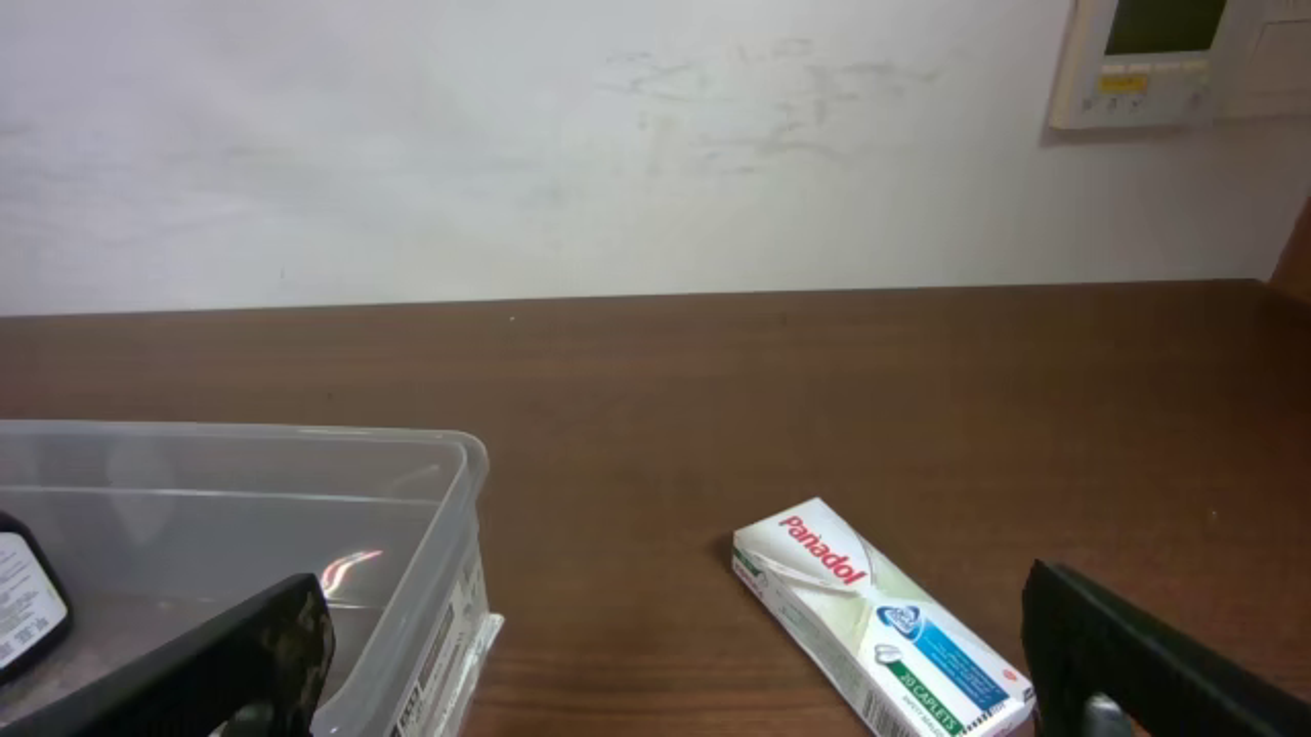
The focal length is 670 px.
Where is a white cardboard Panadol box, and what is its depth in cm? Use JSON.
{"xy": [922, 678], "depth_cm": 23.7}
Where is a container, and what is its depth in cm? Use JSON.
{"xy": [179, 512], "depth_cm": 28.9}
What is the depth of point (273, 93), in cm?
54.4
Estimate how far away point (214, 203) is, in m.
0.592
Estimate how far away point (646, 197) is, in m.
0.584
